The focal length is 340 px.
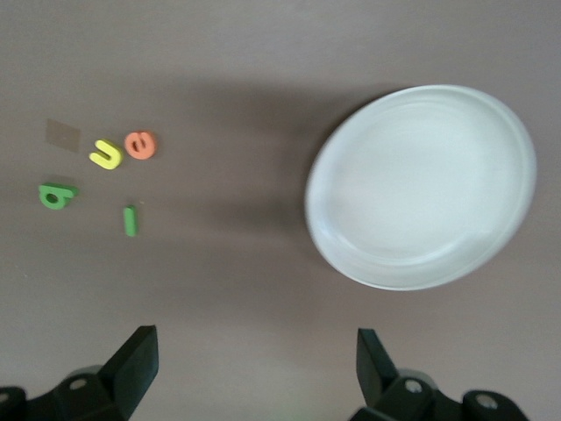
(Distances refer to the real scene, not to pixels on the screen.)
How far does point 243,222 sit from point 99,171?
14.6cm

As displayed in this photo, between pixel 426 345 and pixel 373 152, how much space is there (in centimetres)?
25.4

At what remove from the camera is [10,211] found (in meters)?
0.343

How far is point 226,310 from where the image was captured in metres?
0.391

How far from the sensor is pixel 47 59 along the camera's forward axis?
28.2 centimetres

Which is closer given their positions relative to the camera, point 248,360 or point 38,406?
point 38,406

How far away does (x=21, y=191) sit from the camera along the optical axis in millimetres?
334

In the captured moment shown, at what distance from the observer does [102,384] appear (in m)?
0.111

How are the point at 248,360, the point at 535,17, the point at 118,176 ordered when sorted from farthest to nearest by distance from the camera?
the point at 248,360, the point at 118,176, the point at 535,17

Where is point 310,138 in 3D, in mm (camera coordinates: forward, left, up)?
(306, -25, 66)

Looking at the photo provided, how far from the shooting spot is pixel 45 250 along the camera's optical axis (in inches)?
14.25

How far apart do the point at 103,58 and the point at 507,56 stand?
33.3 cm

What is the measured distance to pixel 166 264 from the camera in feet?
1.203

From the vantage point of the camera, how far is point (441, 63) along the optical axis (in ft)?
0.913

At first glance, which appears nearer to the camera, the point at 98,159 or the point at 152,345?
the point at 152,345

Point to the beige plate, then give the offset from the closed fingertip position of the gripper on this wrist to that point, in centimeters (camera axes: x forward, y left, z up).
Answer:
(422,187), offset (15.5, -14.2, 8.3)

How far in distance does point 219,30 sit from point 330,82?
99 mm

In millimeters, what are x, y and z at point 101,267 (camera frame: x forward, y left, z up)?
(369, 199, -61)
